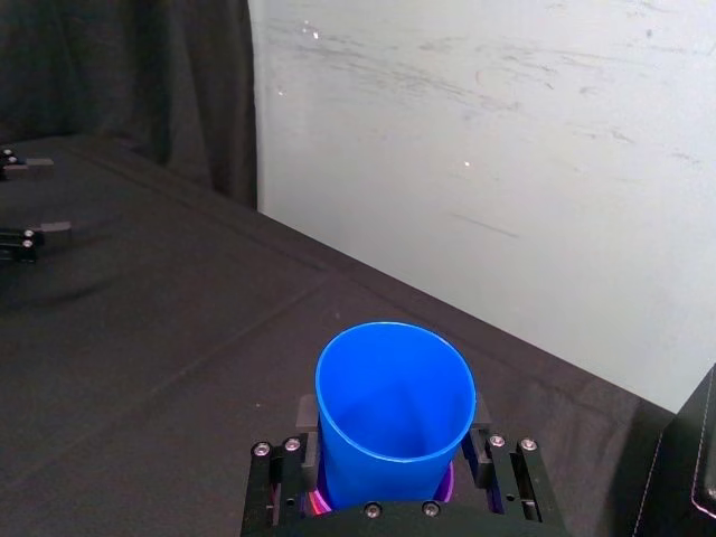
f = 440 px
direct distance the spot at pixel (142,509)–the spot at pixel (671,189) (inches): 25.0
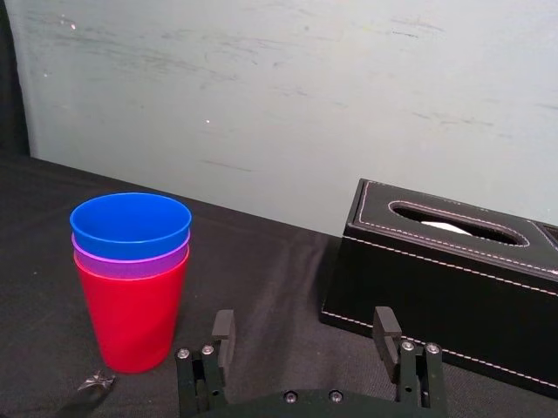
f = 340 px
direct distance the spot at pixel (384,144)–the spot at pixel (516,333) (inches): 18.9
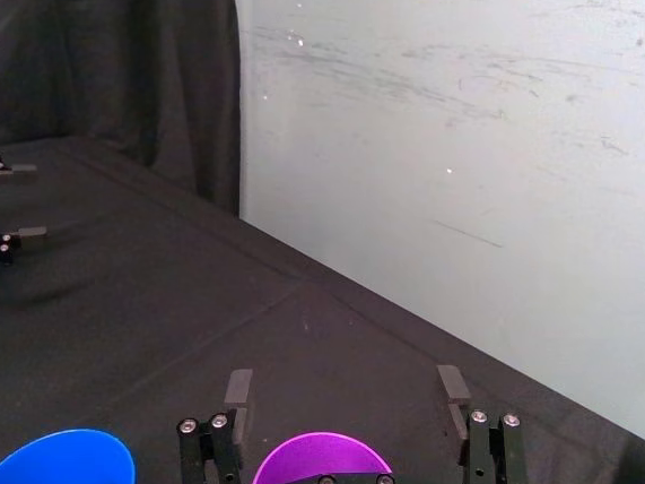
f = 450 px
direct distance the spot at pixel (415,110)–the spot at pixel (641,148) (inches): 11.7
